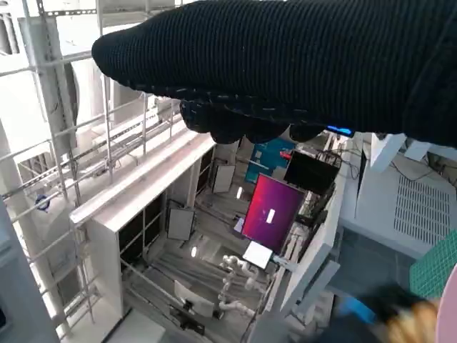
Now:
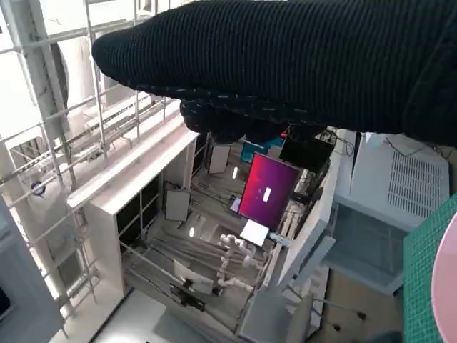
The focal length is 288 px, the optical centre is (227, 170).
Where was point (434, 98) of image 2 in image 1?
on the gripper
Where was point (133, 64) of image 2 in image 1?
on the gripper
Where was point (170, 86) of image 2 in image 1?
on the gripper
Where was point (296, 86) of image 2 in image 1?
on the gripper
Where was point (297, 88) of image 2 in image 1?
on the gripper
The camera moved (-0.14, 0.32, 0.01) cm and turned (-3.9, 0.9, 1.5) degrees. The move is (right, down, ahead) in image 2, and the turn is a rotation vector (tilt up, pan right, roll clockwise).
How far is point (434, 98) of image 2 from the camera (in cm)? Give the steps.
Match in image 1: it moves with the camera, so can't triangulate
Estimated depth ≈ 5.7 cm
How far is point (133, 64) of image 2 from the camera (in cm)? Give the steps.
Match in image 1: it moves with the camera, so can't triangulate
Estimated depth ≈ 8.3 cm
